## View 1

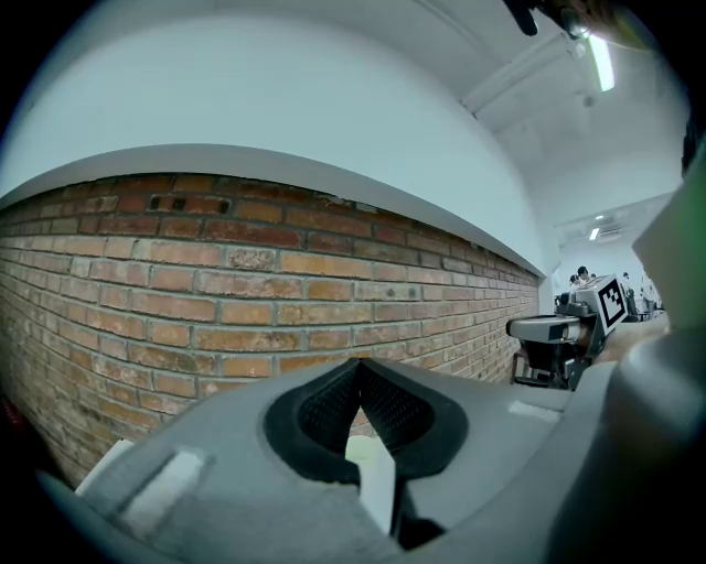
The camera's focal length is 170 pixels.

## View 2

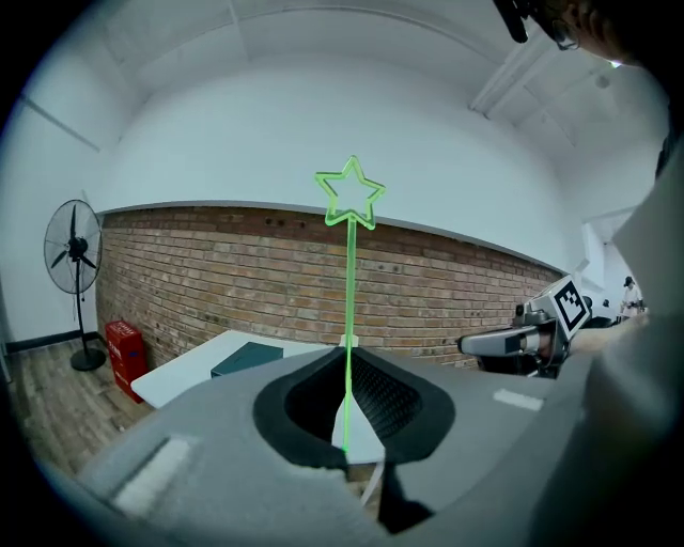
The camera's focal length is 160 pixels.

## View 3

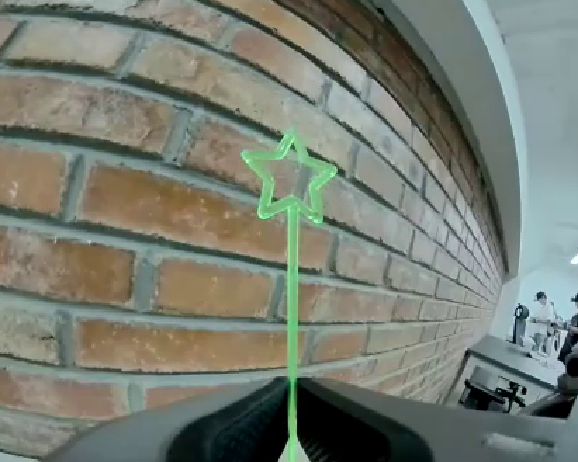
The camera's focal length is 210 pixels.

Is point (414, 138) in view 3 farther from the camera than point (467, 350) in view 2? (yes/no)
Yes
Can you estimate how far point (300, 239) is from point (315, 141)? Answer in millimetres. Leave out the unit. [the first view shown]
215
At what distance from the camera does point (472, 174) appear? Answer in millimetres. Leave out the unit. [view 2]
781
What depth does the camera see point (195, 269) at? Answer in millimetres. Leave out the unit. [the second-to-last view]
776
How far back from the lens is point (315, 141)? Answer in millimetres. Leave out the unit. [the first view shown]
266
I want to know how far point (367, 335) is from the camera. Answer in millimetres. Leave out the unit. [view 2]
839
